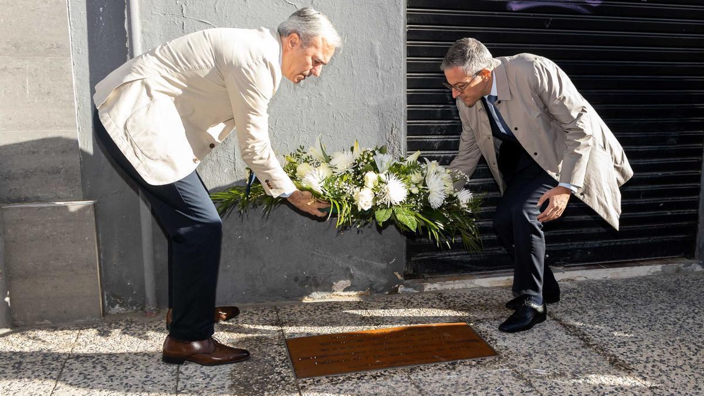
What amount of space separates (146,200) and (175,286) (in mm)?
1059

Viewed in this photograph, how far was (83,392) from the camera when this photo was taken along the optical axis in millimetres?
2965

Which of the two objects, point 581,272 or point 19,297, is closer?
point 19,297

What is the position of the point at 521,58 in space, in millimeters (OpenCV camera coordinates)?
(1028, -845, 3607)

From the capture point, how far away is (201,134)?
3145 millimetres

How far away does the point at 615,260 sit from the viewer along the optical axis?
5.21 m

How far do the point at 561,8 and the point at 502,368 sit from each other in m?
3.00

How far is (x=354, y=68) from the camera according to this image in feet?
14.0

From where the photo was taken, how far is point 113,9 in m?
3.79

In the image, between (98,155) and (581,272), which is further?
(581,272)

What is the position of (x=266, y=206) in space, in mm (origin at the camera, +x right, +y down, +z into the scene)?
(-578, 55, 4008)

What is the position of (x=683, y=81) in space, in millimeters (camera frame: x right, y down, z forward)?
(2847, -998, 5125)

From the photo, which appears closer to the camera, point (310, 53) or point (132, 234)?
point (310, 53)

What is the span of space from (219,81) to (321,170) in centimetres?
95

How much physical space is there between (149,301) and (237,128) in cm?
176

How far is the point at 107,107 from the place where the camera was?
116 inches

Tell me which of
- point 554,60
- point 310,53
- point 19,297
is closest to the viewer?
point 310,53

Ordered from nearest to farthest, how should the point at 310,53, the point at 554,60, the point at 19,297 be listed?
the point at 310,53
the point at 19,297
the point at 554,60

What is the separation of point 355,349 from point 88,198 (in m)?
2.03

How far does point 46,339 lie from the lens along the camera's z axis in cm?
364

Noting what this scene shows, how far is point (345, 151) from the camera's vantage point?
13.2 ft

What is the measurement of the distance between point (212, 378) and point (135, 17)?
2271mm

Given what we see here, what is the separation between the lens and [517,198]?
12.3 feet
